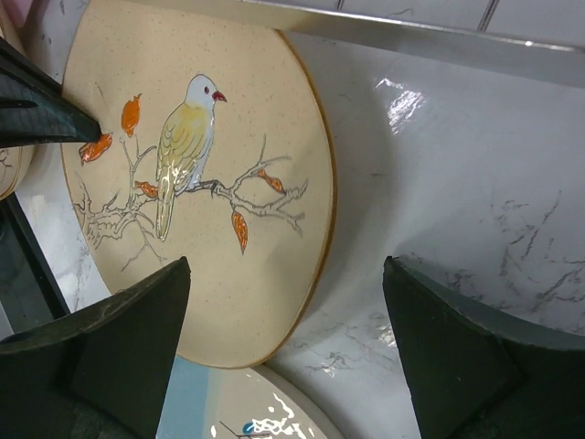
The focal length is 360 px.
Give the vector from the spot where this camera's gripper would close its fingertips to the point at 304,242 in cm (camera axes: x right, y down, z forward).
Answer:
(0.8, -1.1, 0.7)

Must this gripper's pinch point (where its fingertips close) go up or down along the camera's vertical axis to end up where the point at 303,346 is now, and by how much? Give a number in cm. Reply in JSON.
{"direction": "down", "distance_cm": 4.5}

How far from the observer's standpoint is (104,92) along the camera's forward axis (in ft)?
0.720

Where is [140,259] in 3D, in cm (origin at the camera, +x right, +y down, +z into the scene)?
(-9.6, 2.5, 22.8)

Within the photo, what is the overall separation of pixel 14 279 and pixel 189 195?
358 mm

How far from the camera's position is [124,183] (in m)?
0.229

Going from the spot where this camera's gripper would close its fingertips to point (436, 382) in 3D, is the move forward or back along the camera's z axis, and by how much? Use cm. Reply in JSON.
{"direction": "back", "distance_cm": 5.0}

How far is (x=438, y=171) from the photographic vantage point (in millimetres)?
136

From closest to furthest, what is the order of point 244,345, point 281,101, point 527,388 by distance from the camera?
point 527,388 < point 281,101 < point 244,345

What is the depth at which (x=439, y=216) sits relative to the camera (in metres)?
0.138

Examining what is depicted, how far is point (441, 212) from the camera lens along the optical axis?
0.450 ft

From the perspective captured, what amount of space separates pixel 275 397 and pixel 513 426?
147 millimetres

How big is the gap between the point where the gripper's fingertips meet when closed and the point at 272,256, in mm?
22

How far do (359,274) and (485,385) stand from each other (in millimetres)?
88

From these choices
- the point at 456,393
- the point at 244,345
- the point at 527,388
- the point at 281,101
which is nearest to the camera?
the point at 527,388

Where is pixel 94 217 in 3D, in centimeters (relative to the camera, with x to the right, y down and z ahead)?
(-13.7, -0.2, 24.7)

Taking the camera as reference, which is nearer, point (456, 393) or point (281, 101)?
point (456, 393)

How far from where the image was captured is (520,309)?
0.127 metres

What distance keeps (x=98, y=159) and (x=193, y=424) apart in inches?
7.48

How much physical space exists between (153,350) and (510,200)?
0.129 meters

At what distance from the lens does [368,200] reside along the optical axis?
0.154 meters

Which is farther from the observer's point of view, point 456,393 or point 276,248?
point 276,248

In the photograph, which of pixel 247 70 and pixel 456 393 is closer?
pixel 456 393

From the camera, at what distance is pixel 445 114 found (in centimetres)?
13.1

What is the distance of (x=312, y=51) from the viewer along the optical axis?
15.8 cm

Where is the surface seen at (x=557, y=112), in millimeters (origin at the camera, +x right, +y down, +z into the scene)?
(85, -34, 113)

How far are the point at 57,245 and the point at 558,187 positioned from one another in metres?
0.390
